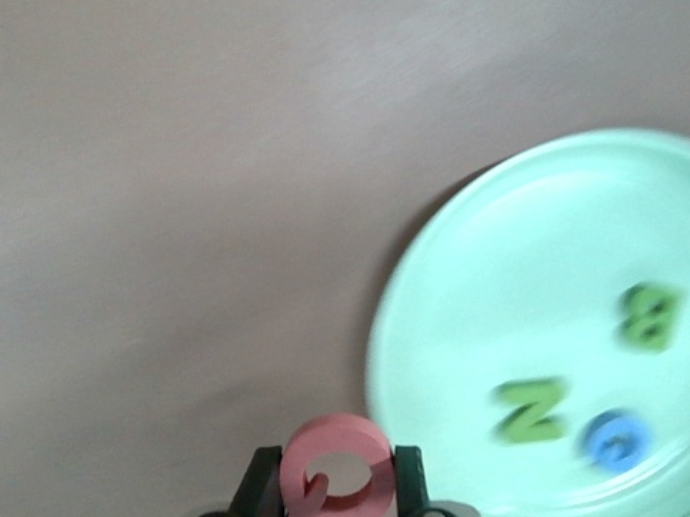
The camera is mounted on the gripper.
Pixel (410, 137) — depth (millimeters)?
239 mm
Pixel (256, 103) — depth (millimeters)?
233 mm
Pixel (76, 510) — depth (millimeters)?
264 mm
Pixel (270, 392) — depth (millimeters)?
257 mm
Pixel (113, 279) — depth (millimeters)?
244 mm
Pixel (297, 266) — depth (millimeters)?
246 mm
